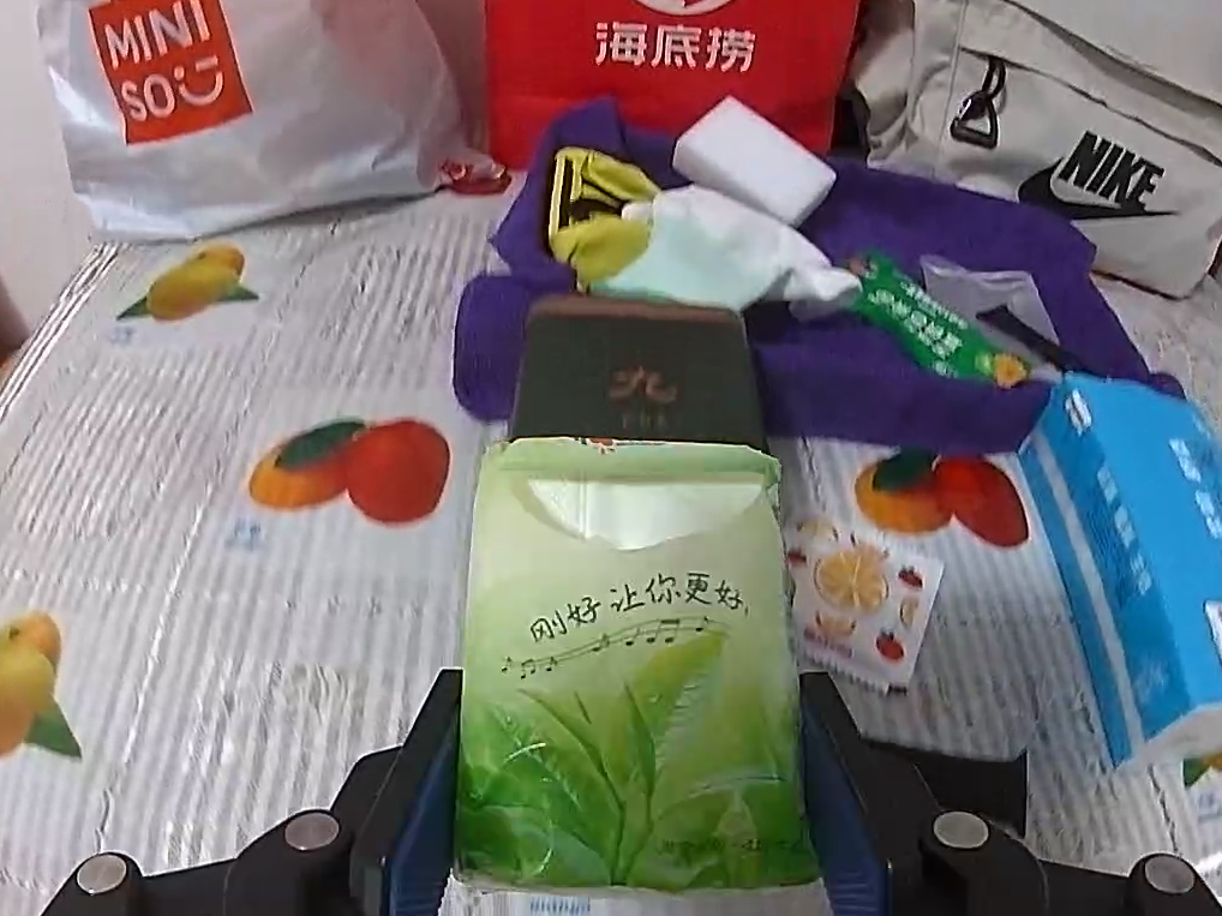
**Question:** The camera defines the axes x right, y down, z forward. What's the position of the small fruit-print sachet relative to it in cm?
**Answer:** (8.0, 3.9, 25.4)

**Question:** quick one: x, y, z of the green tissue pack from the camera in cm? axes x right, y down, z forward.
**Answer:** (-0.1, 2.3, 10.4)

